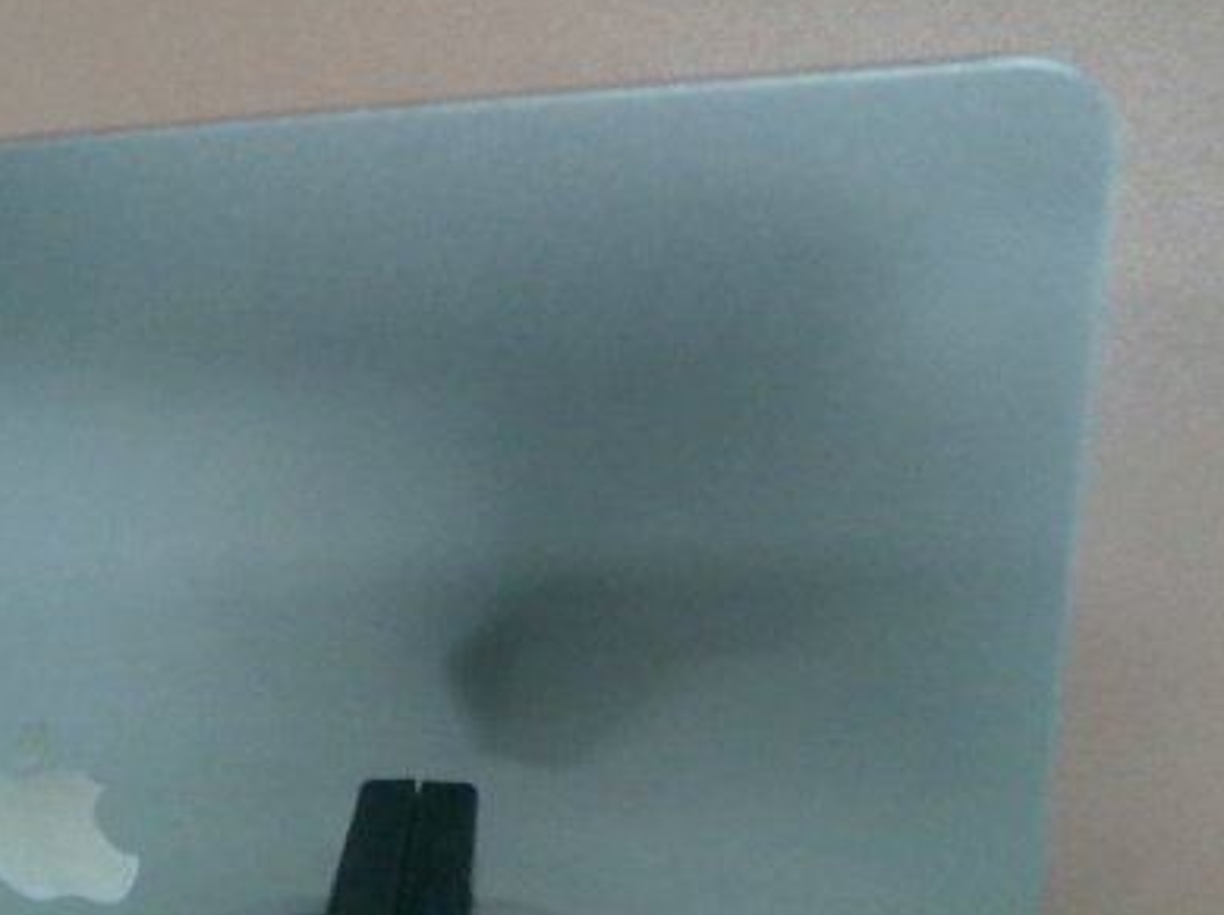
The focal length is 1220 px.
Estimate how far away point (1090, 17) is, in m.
0.22
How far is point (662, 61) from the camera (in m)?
0.23
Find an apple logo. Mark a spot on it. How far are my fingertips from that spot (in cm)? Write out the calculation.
Where the fingertips would meet: pixel (424, 863), depth ≈ 16.4 cm
Apple logo: pixel (33, 831), depth ≈ 24.4 cm
Ahead = object depth - fingertip depth = 24.4 - 16.4 = 8.0 cm
Right of the fingertips ≈ -8.4 cm
Down from the fingertips ≈ 2.3 cm
Straight-line distance = √(ahead² + right² + down²) = √(8.0² + (-8.4)² + 2.3²) = 11.8 cm
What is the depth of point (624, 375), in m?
0.22
